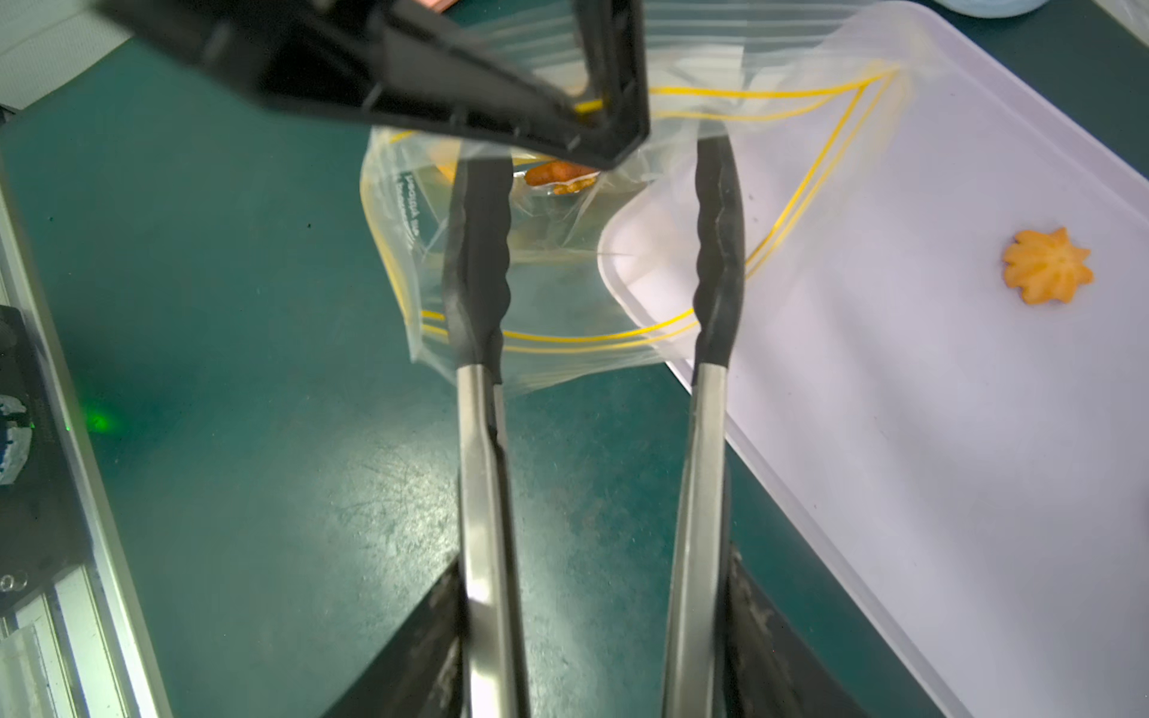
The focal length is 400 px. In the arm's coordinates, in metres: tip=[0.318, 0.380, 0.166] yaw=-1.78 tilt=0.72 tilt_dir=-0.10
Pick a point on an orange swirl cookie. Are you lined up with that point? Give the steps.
Orange swirl cookie: pixel (1047, 270)
Where the gripper would land, going straight down: (613, 511)
Gap right in the image ≈ 0.245 m
Gap up in the image ≈ 0.125 m
Image right, in the arm's axes = (cos(yaw), sin(yaw)) = (cos(-1.78), sin(-1.78)) = (-0.208, -0.978)
Image up, in the arm's axes = (-sin(yaw), cos(yaw)) = (0.978, -0.208)
Move = gap right × image right + gap up × image up = 0.245 × (-0.208, -0.978) + 0.125 × (0.978, -0.208) = (0.071, -0.266) m
Target = tip + move = (0.318, 0.380) + (0.071, -0.266) = (0.389, 0.114) m
Length of the move = √(0.071² + (-0.266)²) = 0.275 m
Lined up (within 0.02 m)? 0.275 ≥ 0.02, so no
